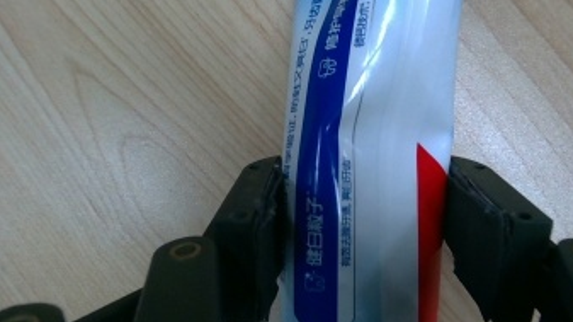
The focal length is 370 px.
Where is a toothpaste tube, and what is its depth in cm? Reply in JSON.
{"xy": [369, 115], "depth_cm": 8.2}
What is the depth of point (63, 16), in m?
0.123
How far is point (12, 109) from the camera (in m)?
0.125
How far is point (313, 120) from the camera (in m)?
0.083
